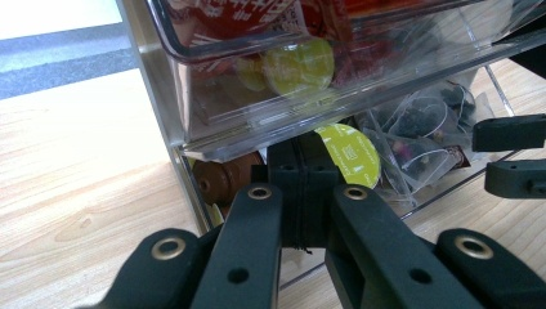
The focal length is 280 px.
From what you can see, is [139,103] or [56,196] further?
[139,103]

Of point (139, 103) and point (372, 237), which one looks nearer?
point (372, 237)

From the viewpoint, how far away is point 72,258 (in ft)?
0.724

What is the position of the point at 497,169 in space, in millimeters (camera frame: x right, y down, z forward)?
(129, 8, 159)

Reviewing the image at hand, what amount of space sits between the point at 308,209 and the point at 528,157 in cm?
37.0

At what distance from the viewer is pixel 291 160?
9.6cm

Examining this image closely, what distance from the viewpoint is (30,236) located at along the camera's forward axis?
229mm

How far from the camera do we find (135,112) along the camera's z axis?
0.320 m

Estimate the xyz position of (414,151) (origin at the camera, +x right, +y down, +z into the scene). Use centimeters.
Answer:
(10.2, -0.3, 20.1)

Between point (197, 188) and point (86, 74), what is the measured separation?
1.507 meters

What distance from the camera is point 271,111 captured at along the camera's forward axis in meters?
0.148

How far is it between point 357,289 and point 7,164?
342mm

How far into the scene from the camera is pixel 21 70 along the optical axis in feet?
4.177

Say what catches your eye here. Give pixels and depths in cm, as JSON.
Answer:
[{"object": "brown capsule", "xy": [225, 177], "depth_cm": 17.7}]

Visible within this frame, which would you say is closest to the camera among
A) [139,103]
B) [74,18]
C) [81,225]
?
[81,225]

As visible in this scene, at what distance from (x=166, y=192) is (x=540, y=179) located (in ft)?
0.889

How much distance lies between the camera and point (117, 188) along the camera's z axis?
261mm

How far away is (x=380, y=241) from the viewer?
0.060 metres
